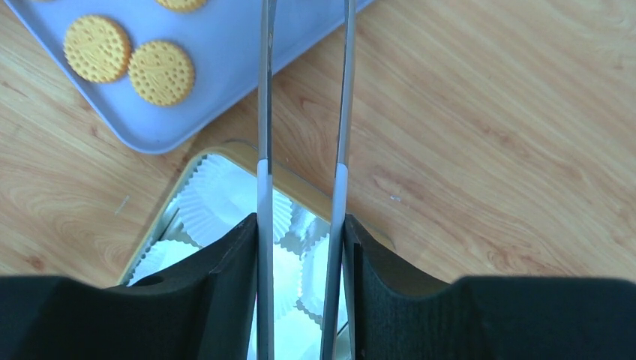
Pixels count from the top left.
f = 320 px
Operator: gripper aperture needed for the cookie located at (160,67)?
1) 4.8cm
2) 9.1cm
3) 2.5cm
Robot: 1
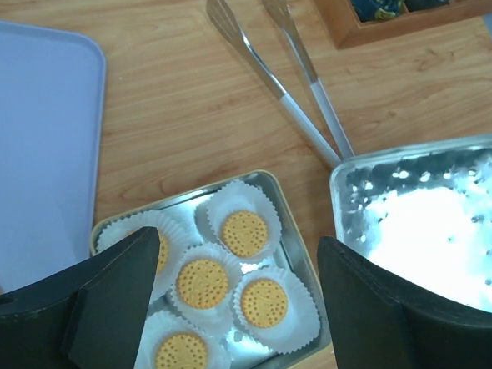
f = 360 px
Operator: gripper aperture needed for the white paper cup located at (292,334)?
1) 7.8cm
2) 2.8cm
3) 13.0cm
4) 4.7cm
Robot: 1
